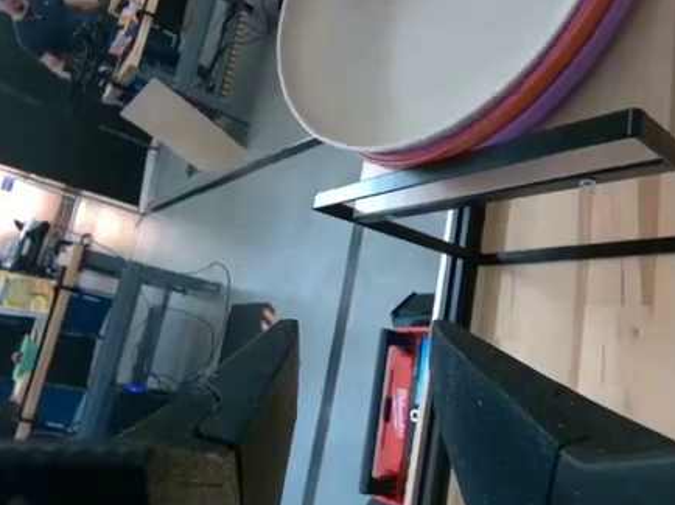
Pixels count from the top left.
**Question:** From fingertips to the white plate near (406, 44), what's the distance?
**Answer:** 9.6 in.

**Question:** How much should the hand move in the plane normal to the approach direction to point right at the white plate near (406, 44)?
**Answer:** 1.5 in right / 2.8 in up.

